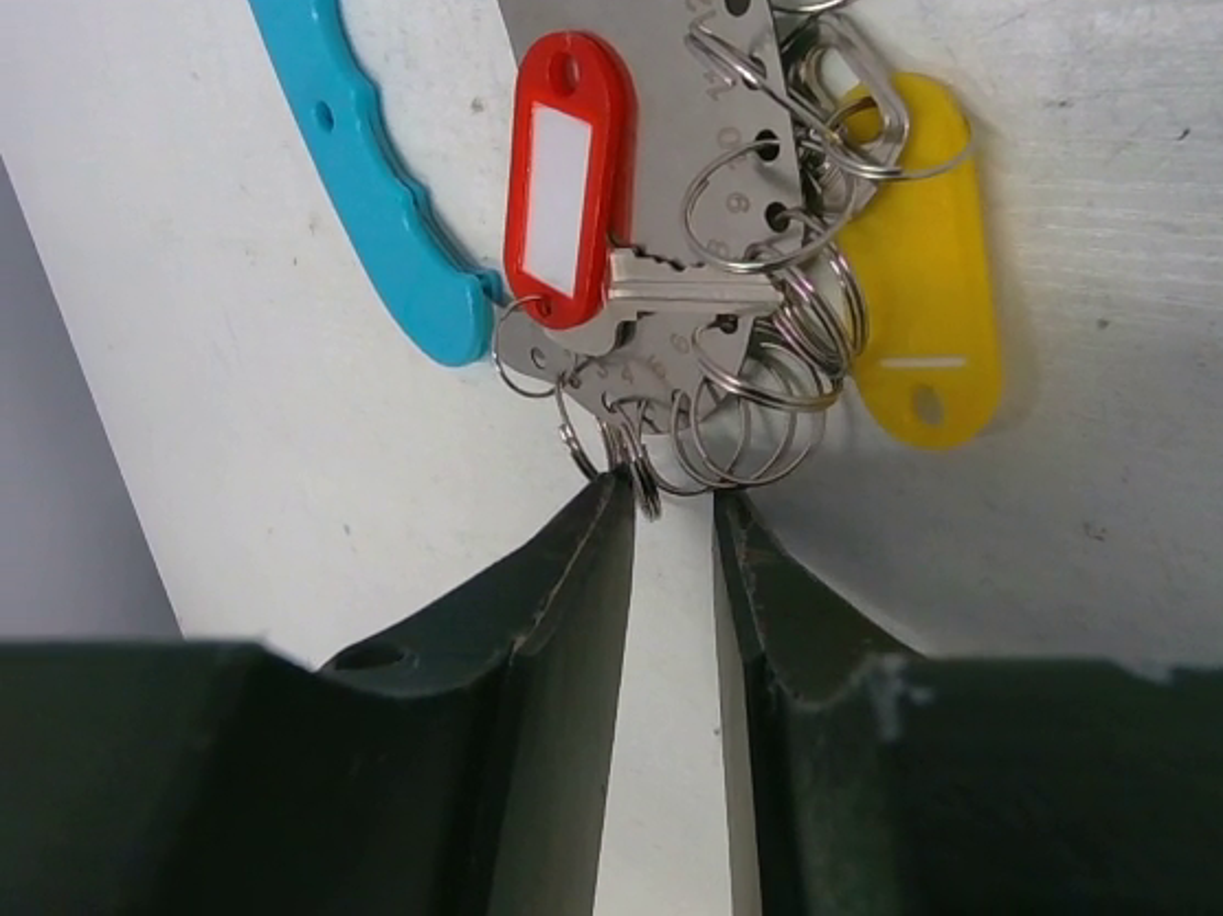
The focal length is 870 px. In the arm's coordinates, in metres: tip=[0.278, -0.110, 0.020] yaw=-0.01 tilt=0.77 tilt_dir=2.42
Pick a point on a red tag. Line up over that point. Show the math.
Red tag: pixel (574, 115)
Where the gripper would land: (693, 482)
Error right in the image ≈ -0.012 m
Error up in the image ≈ 0.063 m
Image right, in the arm's axes = (cos(yaw), sin(yaw)) = (cos(-0.01), sin(-0.01)) = (1.000, -0.010)
Image up, in the arm's axes = (-sin(yaw), cos(yaw)) = (0.010, 1.000)
Move = error right × image right + error up × image up = -0.012 × (1.000, -0.010) + 0.063 × (0.010, 1.000) = (-0.011, 0.063) m
New position = tip + move = (0.278, -0.110) + (-0.011, 0.063) = (0.267, -0.047) m
Length of the move = √((-0.011)² + 0.063²) = 0.064 m
Already lined up (within 0.02 m)? 0.064 ≥ 0.02, so no
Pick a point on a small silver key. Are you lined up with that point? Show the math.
Small silver key: pixel (646, 288)
Where the gripper would land: (693, 482)
Error right in the image ≈ 0.000 m
Error up in the image ≈ 0.038 m
Image right, in the arm's axes = (cos(yaw), sin(yaw)) = (cos(-0.01), sin(-0.01)) = (1.000, -0.010)
Image up, in the arm's axes = (-sin(yaw), cos(yaw)) = (0.010, 1.000)
Move = error right × image right + error up × image up = 0.000 × (1.000, -0.010) + 0.038 × (0.010, 1.000) = (0.000, 0.038) m
New position = tip + move = (0.278, -0.110) + (0.000, 0.038) = (0.278, -0.072) m
Length of the move = √(0.000² + 0.038²) = 0.038 m
Lined up (within 0.02 m)? 0.038 ≥ 0.02, so no
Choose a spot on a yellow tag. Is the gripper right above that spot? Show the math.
Yellow tag: pixel (929, 365)
Where the gripper would land: (693, 482)
Error right in the image ≈ 0.041 m
Error up in the image ≈ 0.032 m
Image right, in the arm's axes = (cos(yaw), sin(yaw)) = (cos(-0.01), sin(-0.01)) = (1.000, -0.010)
Image up, in the arm's axes = (-sin(yaw), cos(yaw)) = (0.010, 1.000)
Move = error right × image right + error up × image up = 0.041 × (1.000, -0.010) + 0.032 × (0.010, 1.000) = (0.041, 0.032) m
New position = tip + move = (0.278, -0.110) + (0.041, 0.032) = (0.319, -0.078) m
Length of the move = √(0.041² + 0.032²) = 0.052 m
Lined up (within 0.02 m)? 0.052 ≥ 0.02, so no
